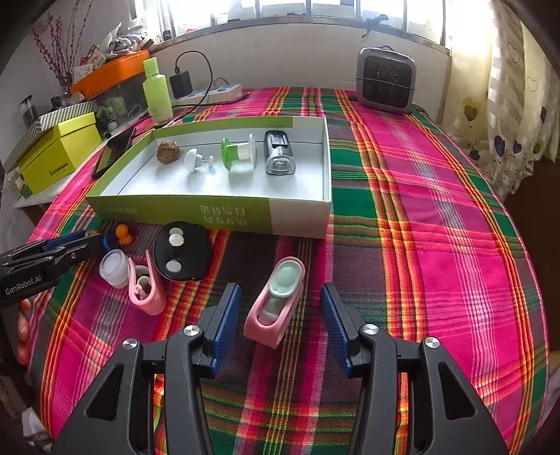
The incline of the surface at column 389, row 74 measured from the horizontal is 85°.
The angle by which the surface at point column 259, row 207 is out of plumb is 1°.
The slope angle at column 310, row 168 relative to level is 1°.
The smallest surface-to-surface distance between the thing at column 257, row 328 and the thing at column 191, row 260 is 4.7 centimeters.
